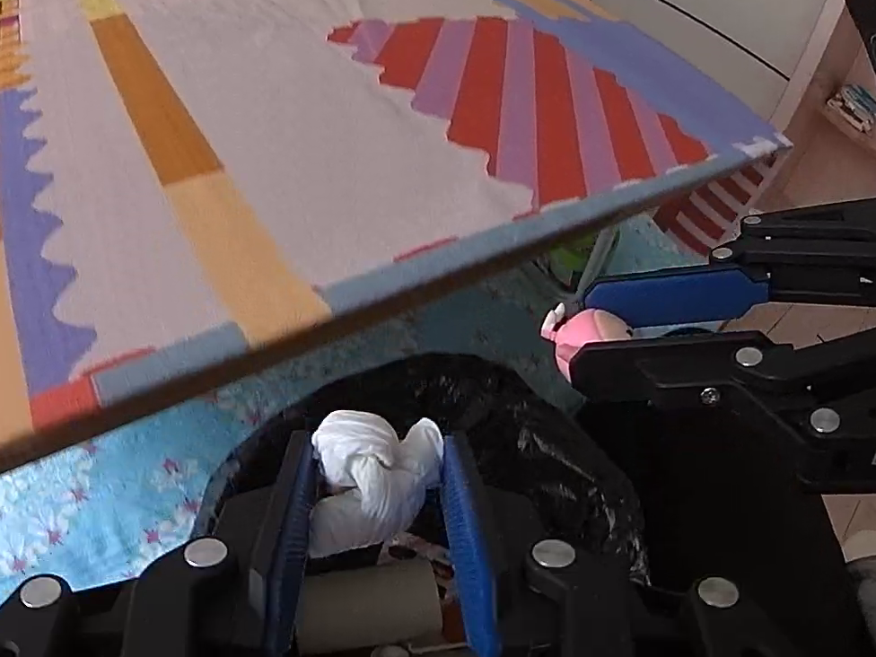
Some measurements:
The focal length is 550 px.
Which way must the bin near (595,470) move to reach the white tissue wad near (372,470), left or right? Left
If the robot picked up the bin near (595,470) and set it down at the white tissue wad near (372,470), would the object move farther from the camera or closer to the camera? Closer
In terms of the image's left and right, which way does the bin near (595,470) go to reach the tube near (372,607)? Left
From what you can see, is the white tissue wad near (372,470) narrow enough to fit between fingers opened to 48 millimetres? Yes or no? Yes
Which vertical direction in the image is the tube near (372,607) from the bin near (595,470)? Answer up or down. Down
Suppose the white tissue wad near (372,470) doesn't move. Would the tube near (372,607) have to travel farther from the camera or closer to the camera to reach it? Closer
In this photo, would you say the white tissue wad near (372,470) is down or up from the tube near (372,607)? Up
